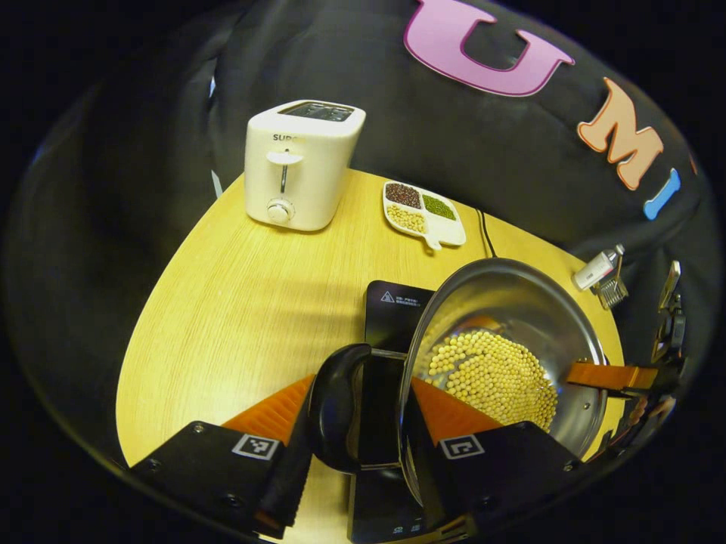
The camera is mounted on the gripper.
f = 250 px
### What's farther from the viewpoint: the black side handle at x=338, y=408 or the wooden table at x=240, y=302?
the wooden table

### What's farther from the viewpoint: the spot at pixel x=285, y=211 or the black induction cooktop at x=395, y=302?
the spot at pixel x=285, y=211

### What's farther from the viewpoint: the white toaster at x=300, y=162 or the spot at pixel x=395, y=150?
the spot at pixel x=395, y=150

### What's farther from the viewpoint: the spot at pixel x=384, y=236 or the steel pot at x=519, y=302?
the spot at pixel x=384, y=236

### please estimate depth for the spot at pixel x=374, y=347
18.6 cm

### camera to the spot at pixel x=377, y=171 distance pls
46.3 cm

